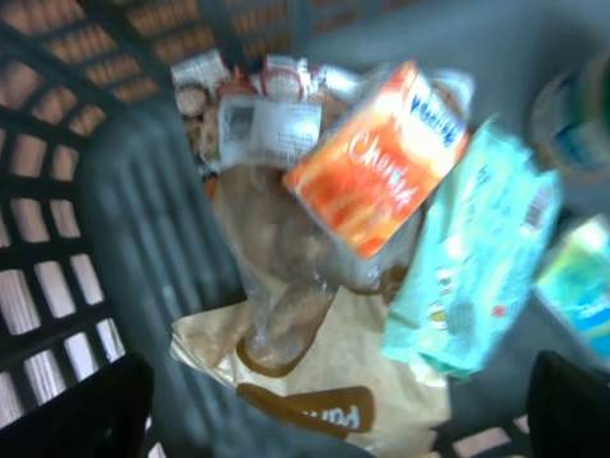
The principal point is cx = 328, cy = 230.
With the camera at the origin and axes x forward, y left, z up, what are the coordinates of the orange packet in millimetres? (183, -14, 21)
